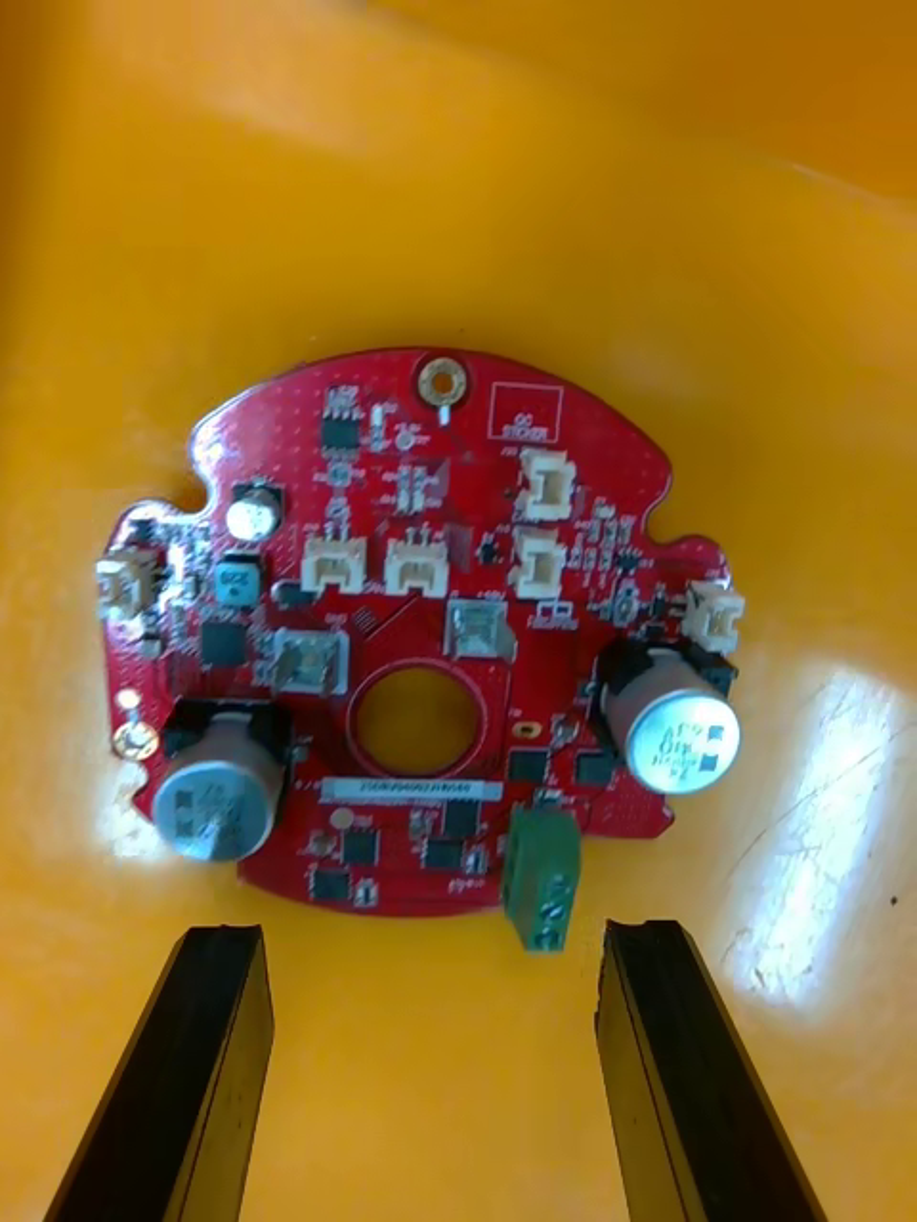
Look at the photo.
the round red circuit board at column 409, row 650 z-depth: 4 in
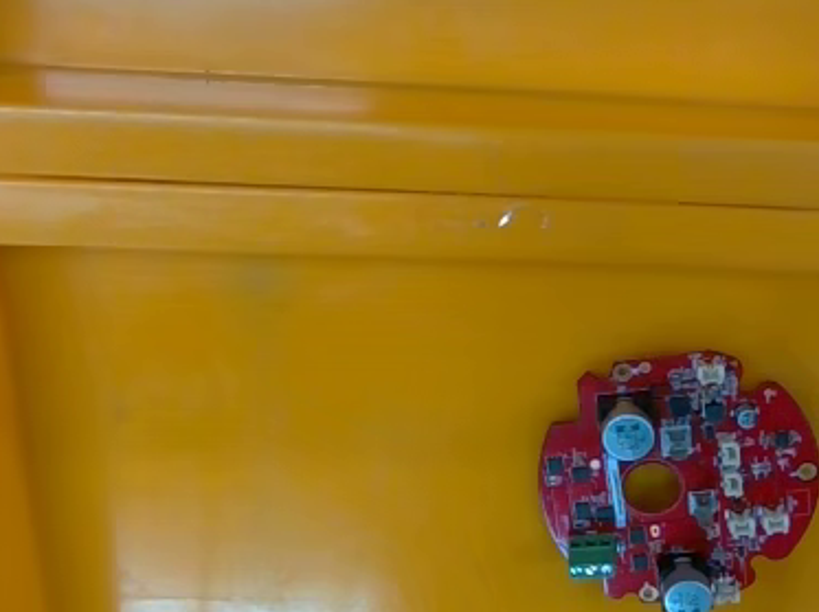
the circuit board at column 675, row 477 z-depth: 11 in
